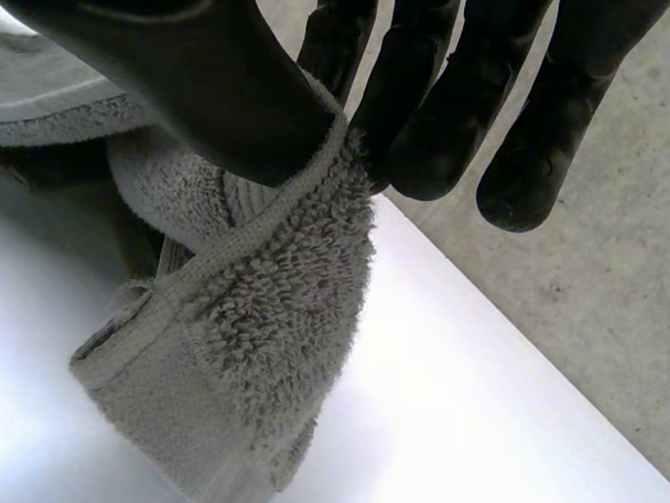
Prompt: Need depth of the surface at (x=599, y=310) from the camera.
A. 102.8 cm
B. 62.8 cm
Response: B

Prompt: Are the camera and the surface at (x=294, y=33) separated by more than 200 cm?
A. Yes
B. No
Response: B

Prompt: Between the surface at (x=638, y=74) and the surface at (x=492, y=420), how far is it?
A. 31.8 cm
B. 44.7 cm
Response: B

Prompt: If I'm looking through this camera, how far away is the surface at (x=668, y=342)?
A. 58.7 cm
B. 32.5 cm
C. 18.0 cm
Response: A

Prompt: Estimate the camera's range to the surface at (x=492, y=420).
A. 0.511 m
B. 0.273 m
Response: A

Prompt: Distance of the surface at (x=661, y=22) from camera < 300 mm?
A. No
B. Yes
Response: A

